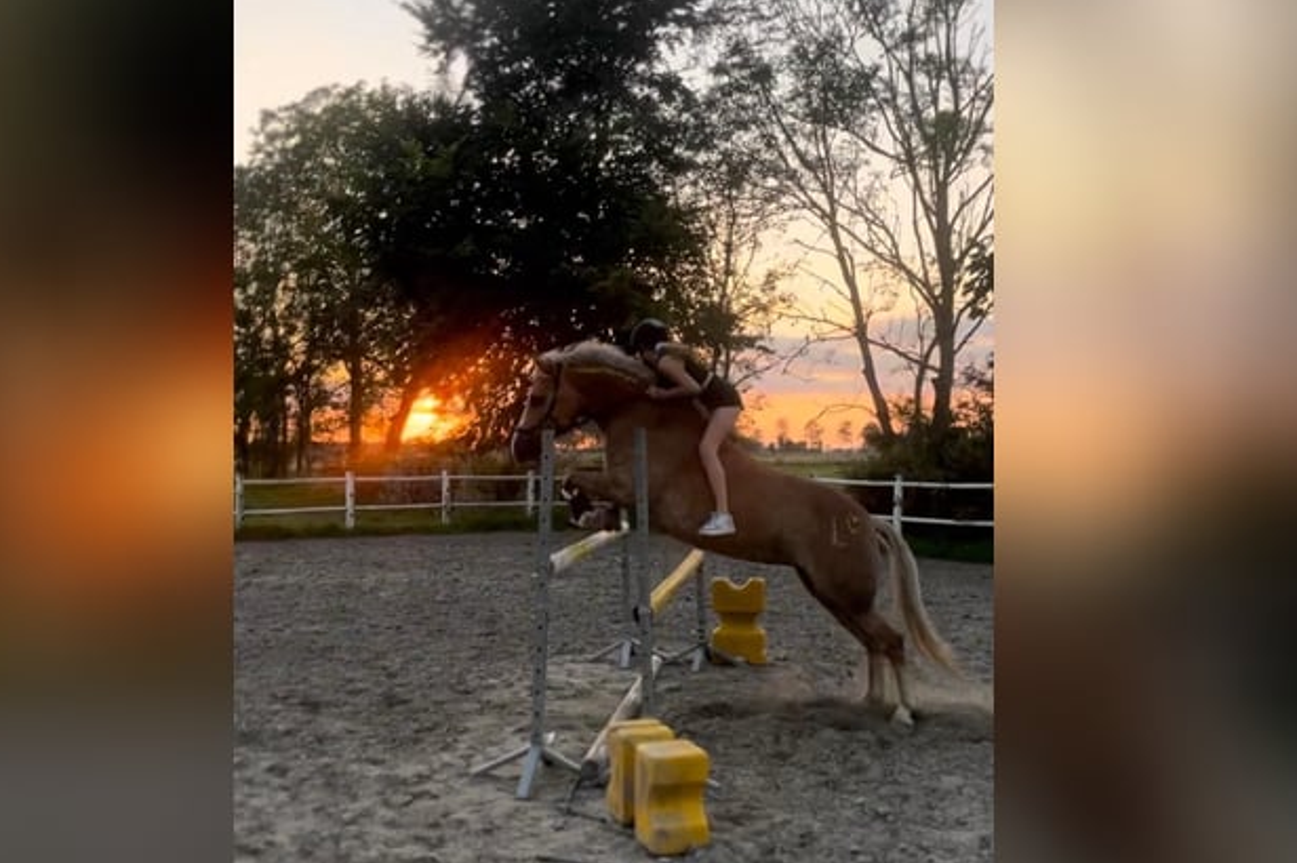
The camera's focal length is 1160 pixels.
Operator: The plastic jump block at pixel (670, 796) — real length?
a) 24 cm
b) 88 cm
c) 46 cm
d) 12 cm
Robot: c
